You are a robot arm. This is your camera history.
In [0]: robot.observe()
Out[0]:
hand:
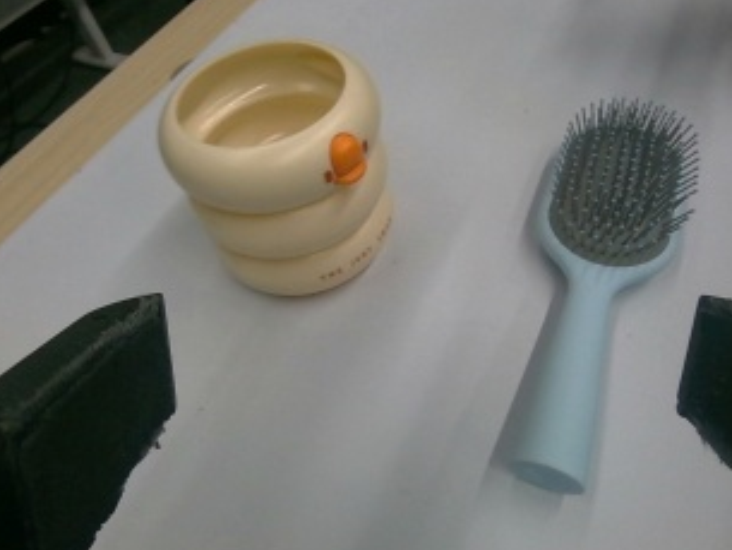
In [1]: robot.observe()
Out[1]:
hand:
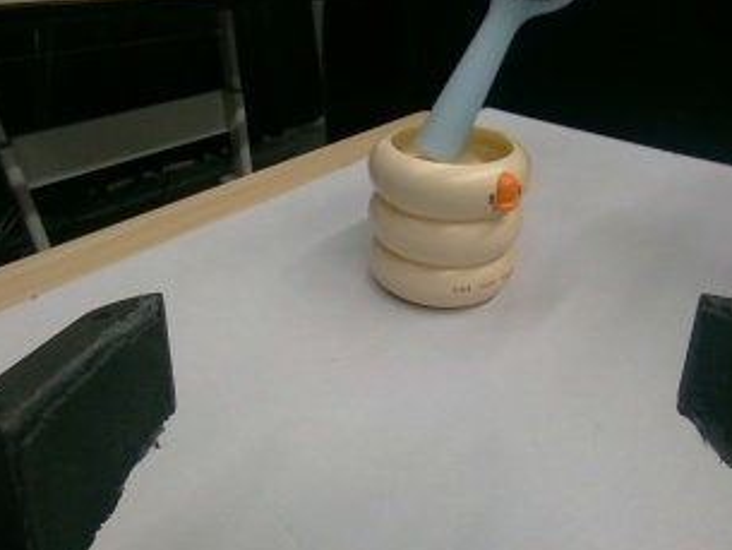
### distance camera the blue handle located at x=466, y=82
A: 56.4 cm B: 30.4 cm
B

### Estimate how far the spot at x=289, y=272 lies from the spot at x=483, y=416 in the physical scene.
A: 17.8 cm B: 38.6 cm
A

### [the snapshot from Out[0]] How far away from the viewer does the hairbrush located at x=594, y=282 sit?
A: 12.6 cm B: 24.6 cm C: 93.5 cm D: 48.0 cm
B

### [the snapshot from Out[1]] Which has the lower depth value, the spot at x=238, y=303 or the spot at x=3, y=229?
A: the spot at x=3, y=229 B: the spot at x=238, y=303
B

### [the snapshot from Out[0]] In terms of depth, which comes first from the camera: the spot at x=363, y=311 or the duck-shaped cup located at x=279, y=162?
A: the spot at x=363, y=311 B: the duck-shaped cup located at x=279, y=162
B

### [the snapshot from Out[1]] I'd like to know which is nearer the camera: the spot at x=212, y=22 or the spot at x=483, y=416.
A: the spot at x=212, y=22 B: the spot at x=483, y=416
B

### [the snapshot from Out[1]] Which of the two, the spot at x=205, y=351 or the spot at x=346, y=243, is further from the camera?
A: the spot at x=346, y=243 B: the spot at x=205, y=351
A

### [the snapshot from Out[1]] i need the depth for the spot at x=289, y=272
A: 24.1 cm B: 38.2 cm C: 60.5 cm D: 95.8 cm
B

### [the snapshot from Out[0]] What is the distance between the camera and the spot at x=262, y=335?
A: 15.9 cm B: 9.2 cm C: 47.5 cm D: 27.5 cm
D

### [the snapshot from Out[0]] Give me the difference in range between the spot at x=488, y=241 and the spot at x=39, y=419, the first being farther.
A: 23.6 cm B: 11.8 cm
A

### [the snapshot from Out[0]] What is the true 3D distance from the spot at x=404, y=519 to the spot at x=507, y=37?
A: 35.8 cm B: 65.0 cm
A

